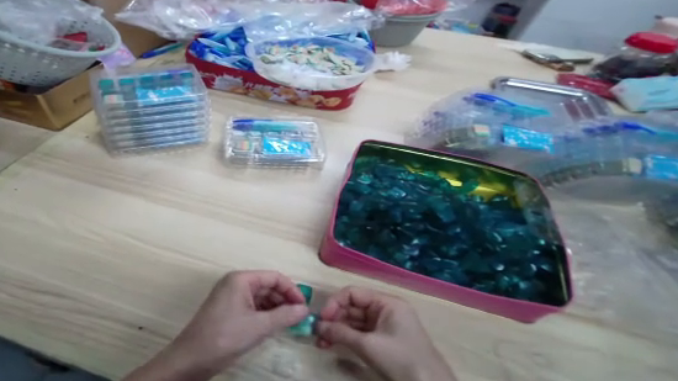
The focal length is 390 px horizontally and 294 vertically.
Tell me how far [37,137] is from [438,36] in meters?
1.035

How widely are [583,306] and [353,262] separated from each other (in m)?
0.249

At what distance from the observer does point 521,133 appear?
0.593 meters

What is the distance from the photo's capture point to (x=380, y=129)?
2.275 feet

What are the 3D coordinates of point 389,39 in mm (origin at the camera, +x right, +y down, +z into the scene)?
(125, -490, 931)

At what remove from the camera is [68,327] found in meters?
0.357

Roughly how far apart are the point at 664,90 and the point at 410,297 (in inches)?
32.83

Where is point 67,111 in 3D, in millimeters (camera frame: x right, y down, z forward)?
(-428, -161, 520)

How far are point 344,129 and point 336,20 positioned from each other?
333 millimetres

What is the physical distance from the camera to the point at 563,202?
0.594 metres

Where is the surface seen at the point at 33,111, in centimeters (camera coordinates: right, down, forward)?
(-46.1, -15.1, 48.6)

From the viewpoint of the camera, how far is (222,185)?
1.734 ft

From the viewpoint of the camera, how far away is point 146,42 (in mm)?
704

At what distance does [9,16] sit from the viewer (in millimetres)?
374

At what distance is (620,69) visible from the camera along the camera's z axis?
1.030 metres

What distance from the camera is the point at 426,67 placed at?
921mm

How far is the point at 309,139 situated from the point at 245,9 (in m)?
0.470

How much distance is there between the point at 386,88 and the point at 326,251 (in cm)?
50.8
